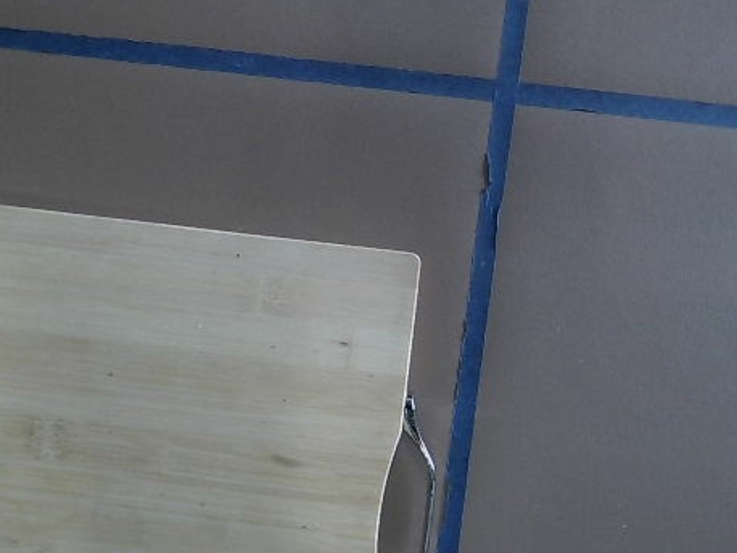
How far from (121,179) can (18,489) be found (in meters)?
0.150

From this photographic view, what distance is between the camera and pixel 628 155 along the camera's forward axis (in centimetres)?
35.3

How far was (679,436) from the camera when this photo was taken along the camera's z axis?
350 mm

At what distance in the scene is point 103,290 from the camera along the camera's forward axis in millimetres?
336

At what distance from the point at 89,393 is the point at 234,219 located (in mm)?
103

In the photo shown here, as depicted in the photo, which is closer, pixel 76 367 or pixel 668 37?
pixel 76 367

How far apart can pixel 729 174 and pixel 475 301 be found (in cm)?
13.2

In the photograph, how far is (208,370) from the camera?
33.6 cm

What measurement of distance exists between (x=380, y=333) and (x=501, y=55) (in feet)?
0.464

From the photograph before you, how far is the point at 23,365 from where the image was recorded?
0.331 meters

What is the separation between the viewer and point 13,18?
13.84 inches

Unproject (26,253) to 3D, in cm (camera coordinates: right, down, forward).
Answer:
(-15.6, -1.1, 33.6)

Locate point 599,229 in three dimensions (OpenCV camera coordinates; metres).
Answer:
(0.108, -0.022, 0.352)

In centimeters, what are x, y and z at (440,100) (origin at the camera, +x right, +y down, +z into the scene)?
(3.3, -8.2, 35.3)

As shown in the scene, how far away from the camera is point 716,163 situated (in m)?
0.354

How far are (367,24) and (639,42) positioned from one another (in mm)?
126

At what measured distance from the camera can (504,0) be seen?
0.354 m

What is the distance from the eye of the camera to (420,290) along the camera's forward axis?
0.350m

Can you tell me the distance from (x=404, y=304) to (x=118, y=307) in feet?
0.428
